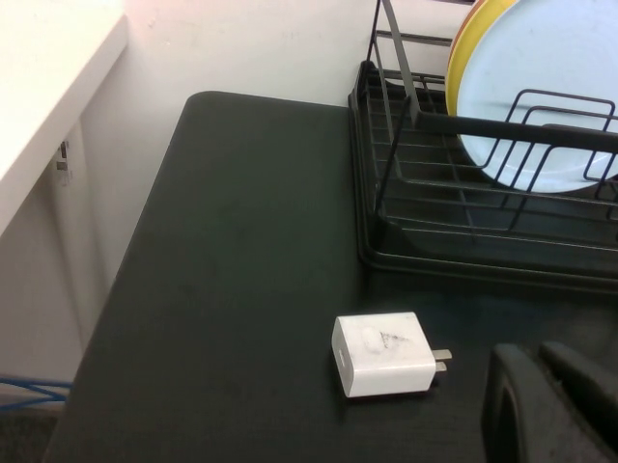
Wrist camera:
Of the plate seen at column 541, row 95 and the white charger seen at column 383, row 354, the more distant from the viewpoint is the plate.
